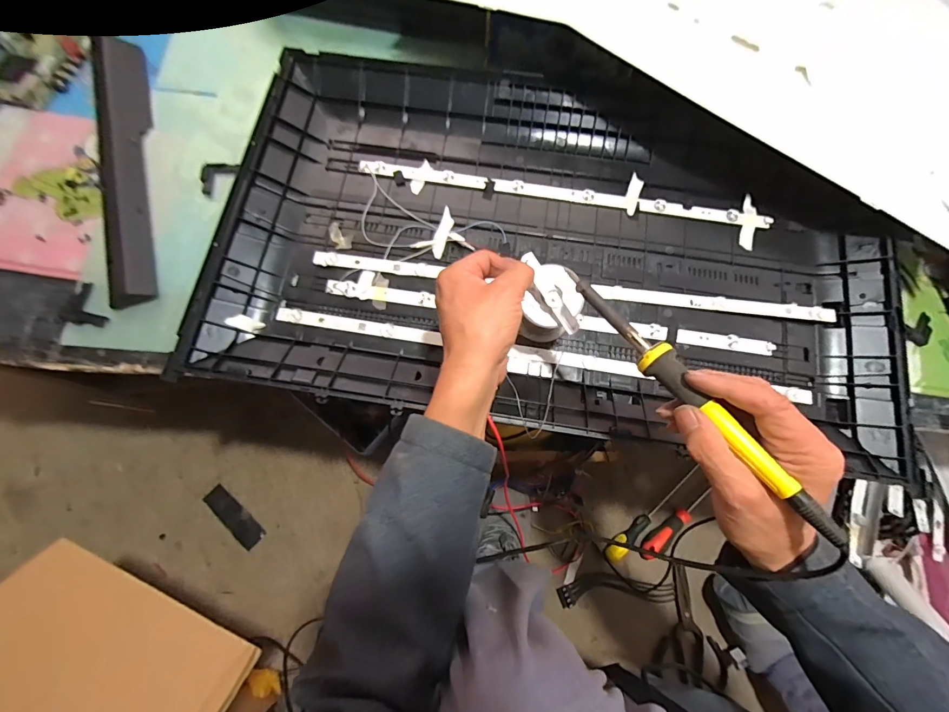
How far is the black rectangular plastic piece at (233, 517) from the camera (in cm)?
64.3
